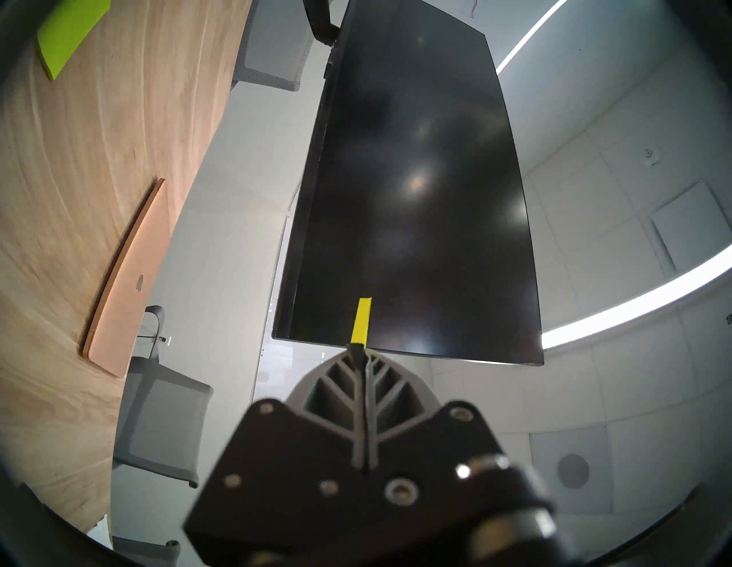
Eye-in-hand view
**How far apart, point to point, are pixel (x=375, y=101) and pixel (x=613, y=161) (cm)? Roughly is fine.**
Close to 230 cm.

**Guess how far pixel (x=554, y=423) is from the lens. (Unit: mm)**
1677 mm from the camera.

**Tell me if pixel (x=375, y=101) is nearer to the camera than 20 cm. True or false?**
false

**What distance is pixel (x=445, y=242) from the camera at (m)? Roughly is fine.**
Maybe 0.35 m.

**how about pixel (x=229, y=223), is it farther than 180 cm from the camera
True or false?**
true

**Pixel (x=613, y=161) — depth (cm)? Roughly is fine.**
168 cm, roughly.

